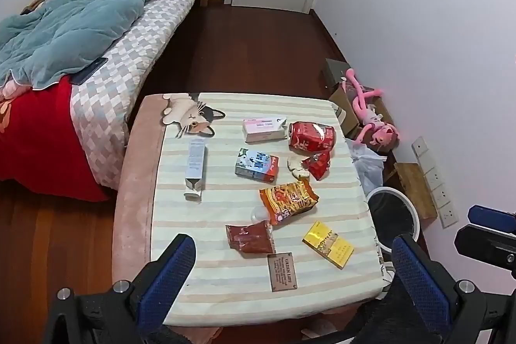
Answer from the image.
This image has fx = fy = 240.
If the arm is centered on the small packet @ <289, 199> and needs to be centered on the pink plush toy, does it move left or right in the camera view?
A) right
B) left
Answer: A
Which would a lidar pulse from the camera bounce back from sooner: the pink plush toy or the small packet @ <289, 199>?
A) the pink plush toy
B) the small packet
Answer: B
Which direction of camera yaw, right or left, would take the pink plush toy farther from the middle of the image?
A) right
B) left
Answer: B
Would tapping the tied plastic bag @ <367, 162> from the left move it closer to the middle of the image?
A) yes
B) no
Answer: B
In OpenGL-style texture coordinates with v = 0 at the bottom of the image, which has the greater v, the small packet @ <289, 199> or the pink plush toy?
A) the small packet
B) the pink plush toy
Answer: B
